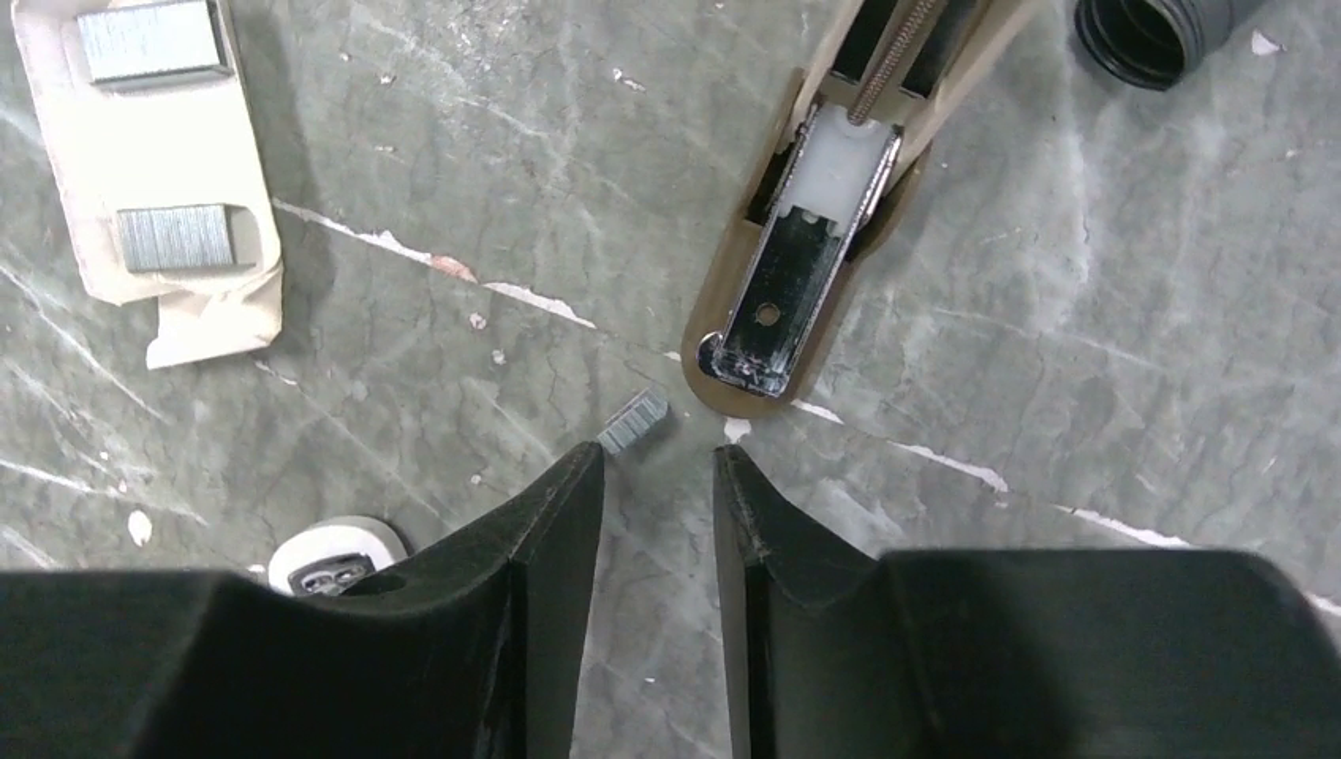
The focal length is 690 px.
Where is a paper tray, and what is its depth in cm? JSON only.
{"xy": [160, 133], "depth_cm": 14.0}
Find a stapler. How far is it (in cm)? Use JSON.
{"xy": [804, 255], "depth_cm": 12.8}
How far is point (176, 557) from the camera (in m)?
0.161
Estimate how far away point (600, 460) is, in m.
0.147
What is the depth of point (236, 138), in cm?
13.9
